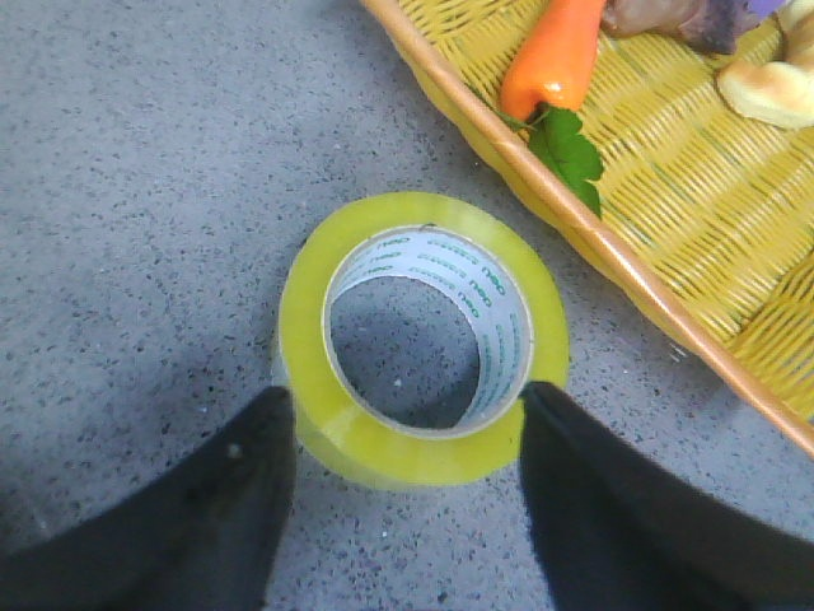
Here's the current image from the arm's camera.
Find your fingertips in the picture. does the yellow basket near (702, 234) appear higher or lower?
Higher
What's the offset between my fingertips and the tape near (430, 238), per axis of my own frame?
Right 0.011 m; up 0.000 m; forward 0.141 m
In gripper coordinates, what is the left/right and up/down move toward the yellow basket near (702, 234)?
Right 0.156 m; down 0.021 m
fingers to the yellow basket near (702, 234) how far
About 0.266 m
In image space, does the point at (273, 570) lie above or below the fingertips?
Below
